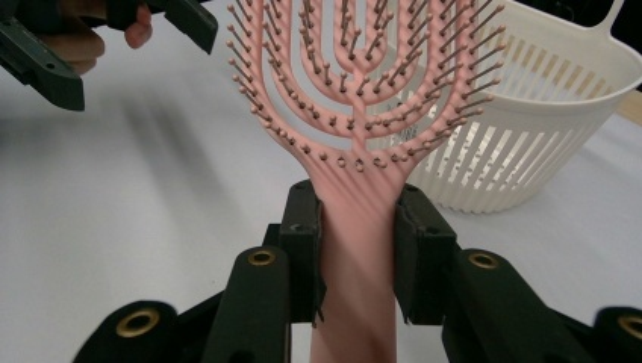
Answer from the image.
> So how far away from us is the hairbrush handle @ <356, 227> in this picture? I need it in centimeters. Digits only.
8.4
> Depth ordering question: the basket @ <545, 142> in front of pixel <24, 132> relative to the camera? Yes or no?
Yes
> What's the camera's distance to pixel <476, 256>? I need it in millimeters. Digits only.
68
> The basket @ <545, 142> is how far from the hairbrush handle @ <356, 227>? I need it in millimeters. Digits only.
148
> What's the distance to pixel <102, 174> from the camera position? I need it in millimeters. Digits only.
266
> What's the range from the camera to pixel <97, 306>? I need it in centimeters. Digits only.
19.8
